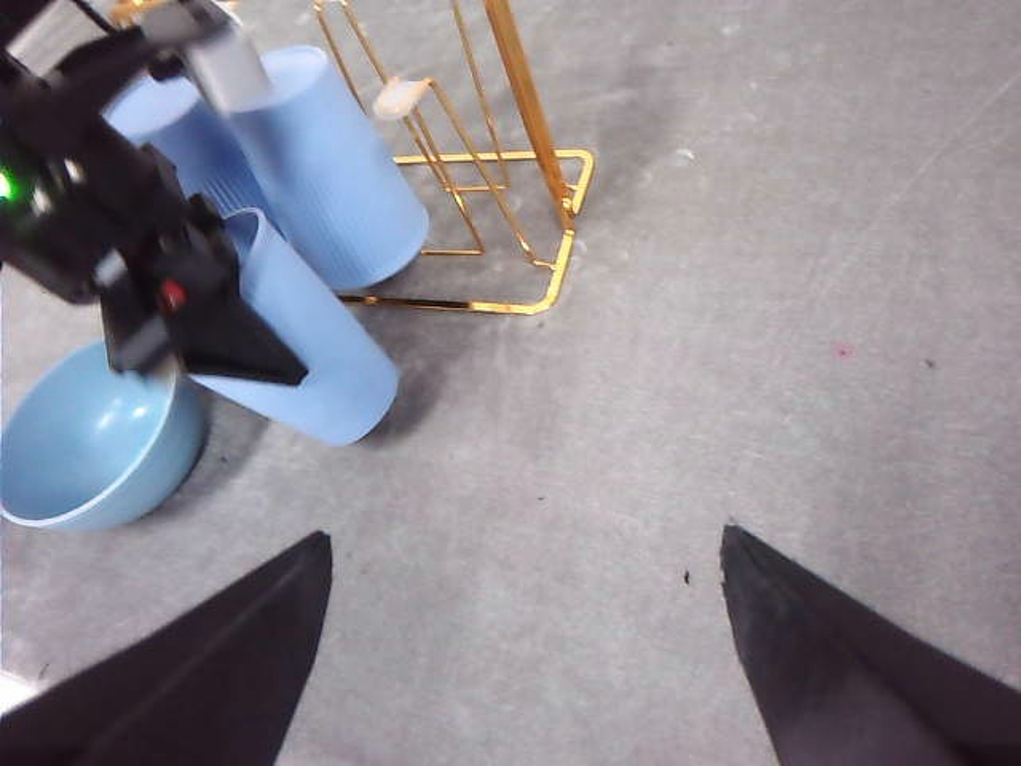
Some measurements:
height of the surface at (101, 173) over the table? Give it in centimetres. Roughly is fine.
20 cm
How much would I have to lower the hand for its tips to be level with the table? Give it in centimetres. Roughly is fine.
21 cm
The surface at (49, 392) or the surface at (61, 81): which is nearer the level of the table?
The surface at (49, 392)
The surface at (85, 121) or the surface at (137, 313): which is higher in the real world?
The surface at (85, 121)
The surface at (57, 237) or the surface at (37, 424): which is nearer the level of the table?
The surface at (37, 424)
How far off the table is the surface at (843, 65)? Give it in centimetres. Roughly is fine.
0 cm
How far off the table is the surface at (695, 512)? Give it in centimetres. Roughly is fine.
0 cm
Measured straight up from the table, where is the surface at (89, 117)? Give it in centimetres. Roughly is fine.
21 cm
